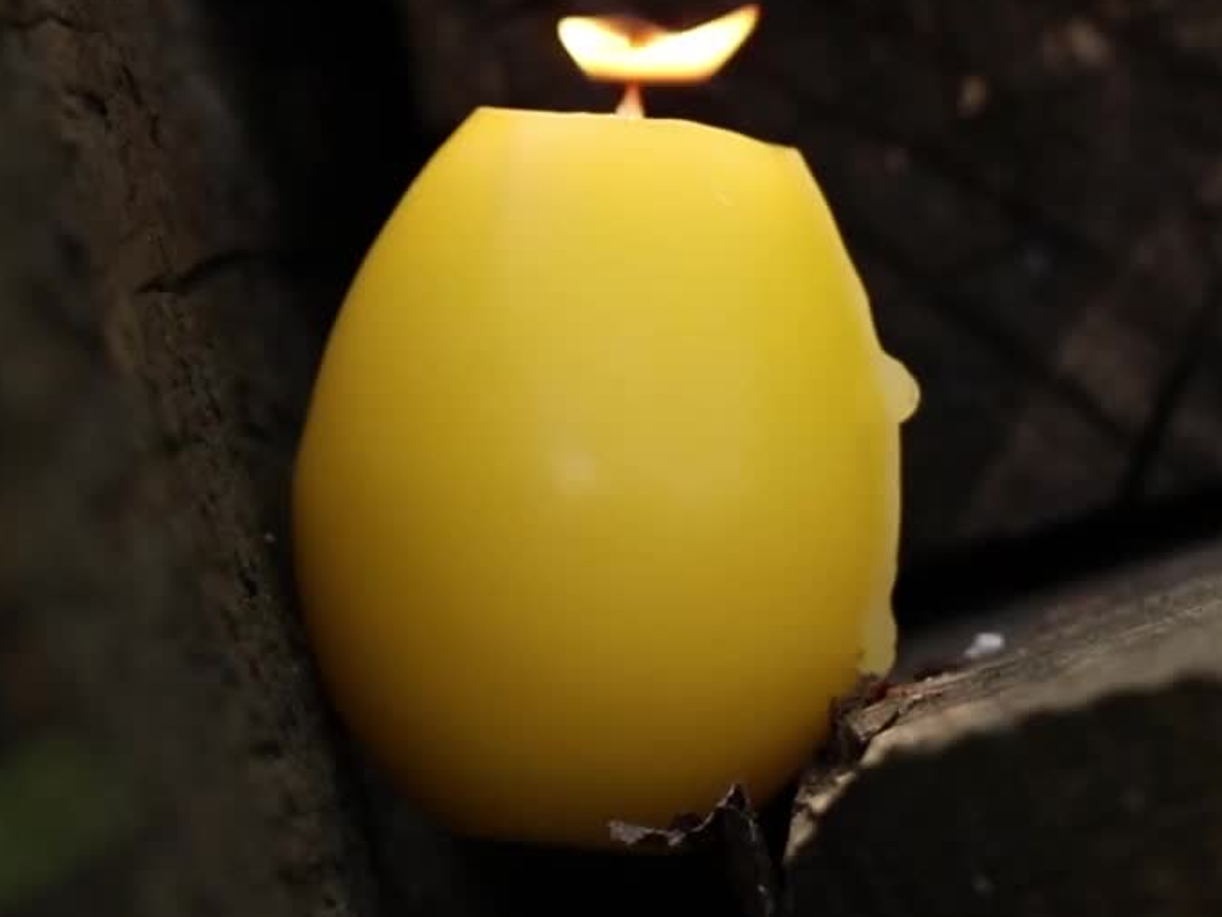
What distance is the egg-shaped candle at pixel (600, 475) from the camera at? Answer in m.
about 0.240 m
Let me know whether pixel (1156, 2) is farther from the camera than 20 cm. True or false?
true
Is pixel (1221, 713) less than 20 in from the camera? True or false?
true
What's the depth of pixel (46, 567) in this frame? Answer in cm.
about 18.1 cm
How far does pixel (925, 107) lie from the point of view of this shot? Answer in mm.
about 311 mm
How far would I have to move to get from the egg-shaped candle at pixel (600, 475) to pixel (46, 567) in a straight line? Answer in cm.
about 6.8 cm
